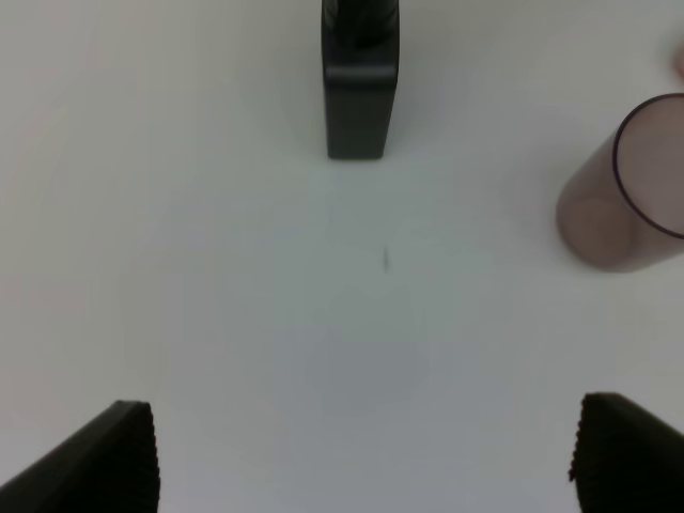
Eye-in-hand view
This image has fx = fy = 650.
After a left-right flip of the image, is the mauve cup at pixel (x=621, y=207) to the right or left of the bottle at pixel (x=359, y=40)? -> left
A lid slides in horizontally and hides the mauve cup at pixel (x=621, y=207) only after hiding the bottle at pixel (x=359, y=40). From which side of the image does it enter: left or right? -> left
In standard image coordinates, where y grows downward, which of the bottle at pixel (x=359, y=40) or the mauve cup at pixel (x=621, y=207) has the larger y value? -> the mauve cup
